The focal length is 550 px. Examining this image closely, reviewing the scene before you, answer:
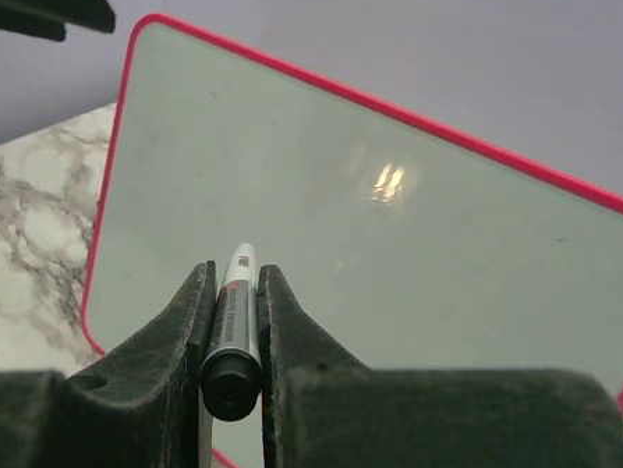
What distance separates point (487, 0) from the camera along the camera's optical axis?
1.958 ft

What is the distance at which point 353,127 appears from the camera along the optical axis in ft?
0.960

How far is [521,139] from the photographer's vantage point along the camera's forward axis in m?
0.645

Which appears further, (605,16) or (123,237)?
(605,16)

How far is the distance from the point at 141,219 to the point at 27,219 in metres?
0.280

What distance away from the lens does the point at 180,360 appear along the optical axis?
8.4 cm

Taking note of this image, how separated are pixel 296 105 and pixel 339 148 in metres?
0.036

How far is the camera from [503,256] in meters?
0.268

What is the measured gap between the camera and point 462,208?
27.3cm

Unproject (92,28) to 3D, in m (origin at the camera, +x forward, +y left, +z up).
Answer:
(0.298, 0.126, 0.118)

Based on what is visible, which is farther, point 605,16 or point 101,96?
point 101,96

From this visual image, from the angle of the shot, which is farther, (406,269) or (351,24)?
(351,24)

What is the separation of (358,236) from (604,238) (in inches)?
4.57

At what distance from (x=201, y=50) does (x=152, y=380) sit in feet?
0.971

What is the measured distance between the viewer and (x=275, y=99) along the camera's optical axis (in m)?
0.313

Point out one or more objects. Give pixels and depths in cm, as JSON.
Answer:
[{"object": "marker", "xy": [234, 321], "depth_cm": 11.0}]

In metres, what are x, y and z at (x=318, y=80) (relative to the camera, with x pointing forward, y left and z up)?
(0.298, -0.004, 0.085)

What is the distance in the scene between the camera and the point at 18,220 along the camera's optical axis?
0.585 m
